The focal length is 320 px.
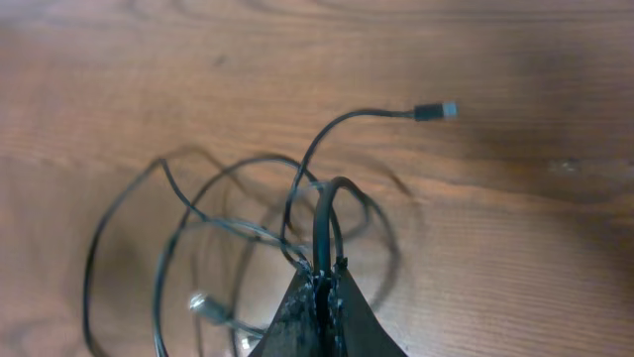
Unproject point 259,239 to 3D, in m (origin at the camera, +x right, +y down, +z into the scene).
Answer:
(-0.058, 0.065, 0.337)

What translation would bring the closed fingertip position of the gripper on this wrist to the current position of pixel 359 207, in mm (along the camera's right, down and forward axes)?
(45, -4, 224)

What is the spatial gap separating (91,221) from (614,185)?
549 millimetres

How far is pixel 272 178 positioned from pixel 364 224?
0.359 feet

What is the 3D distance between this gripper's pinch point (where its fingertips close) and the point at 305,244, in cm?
23.1

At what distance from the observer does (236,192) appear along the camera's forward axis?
0.36 meters

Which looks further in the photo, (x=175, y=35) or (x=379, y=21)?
(x=175, y=35)

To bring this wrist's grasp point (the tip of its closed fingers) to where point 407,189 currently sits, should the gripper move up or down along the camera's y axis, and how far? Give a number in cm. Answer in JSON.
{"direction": "up", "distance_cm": 2.2}

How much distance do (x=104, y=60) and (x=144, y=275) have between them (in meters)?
0.31

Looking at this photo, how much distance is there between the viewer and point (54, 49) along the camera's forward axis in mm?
491

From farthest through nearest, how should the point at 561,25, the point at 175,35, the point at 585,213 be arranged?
the point at 175,35, the point at 561,25, the point at 585,213

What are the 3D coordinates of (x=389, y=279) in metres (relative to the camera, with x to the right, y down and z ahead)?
(0.070, 0.094, 0.296)

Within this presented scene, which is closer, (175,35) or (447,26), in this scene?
(447,26)

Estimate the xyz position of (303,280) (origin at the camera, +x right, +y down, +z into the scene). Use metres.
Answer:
(-0.003, 0.027, 0.083)

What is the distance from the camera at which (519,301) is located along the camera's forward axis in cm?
26.6

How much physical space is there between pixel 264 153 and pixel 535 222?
270mm

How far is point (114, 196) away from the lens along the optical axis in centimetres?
39.7

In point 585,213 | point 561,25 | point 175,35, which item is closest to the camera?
point 585,213

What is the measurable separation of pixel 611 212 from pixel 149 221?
0.46 m

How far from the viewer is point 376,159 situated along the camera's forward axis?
0.33m

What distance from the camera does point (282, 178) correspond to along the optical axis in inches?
13.66

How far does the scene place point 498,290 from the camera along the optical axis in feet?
0.89

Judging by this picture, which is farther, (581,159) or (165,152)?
(165,152)

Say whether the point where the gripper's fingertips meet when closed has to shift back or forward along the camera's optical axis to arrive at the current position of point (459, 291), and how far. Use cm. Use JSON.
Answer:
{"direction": "forward", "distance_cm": 18.5}

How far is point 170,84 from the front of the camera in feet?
1.37

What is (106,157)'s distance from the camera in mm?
416

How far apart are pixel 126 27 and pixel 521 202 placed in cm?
54.7
